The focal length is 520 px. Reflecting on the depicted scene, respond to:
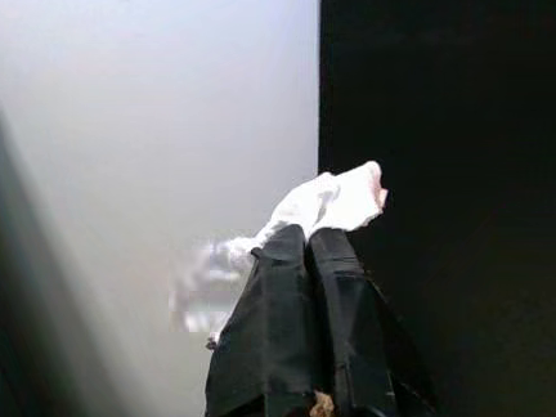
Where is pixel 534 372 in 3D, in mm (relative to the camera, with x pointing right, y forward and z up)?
(165, 349, -105)

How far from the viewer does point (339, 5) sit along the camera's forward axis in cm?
24.6

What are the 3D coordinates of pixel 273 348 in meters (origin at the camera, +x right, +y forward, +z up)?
(-0.001, 0.069, -0.018)

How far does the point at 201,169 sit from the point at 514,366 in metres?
0.303

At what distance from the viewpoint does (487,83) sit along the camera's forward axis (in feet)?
0.817

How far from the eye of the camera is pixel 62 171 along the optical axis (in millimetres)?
546

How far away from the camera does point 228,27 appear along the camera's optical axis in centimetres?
40.8

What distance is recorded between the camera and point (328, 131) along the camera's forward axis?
0.934 feet

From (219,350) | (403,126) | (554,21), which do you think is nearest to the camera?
(219,350)

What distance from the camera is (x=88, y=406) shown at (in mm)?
845

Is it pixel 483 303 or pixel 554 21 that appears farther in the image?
pixel 483 303

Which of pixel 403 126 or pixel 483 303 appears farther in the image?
pixel 483 303

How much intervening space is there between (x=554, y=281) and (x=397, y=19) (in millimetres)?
174

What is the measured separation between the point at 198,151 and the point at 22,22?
0.198 meters

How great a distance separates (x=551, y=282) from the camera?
30.5 centimetres

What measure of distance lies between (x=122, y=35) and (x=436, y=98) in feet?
0.960

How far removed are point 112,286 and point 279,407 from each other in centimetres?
61.6

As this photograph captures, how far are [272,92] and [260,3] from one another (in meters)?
0.073

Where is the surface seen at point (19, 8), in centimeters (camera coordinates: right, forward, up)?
(-23.1, 44.5, 17.9)

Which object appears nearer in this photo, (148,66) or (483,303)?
(483,303)

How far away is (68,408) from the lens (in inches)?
33.76

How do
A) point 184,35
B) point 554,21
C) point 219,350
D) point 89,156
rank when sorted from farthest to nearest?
1. point 89,156
2. point 184,35
3. point 554,21
4. point 219,350

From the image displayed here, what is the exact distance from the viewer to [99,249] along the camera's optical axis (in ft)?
1.970
